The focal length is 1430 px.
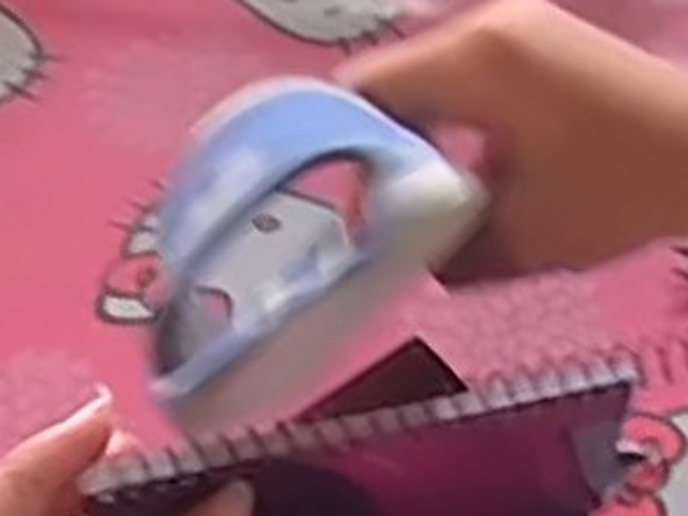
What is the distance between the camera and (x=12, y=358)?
0.47 metres

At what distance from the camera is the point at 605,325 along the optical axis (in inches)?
18.48

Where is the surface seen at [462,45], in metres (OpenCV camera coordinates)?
(0.030, -0.054, 0.363)

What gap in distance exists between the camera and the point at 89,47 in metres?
0.56

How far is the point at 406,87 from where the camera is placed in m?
0.37

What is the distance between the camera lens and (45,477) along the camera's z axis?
32.4 cm

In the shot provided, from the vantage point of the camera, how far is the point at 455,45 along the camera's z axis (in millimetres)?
363

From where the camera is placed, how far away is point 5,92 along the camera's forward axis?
1.781 feet

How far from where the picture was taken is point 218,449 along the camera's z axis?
1.073ft

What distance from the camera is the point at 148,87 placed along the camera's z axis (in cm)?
54.4
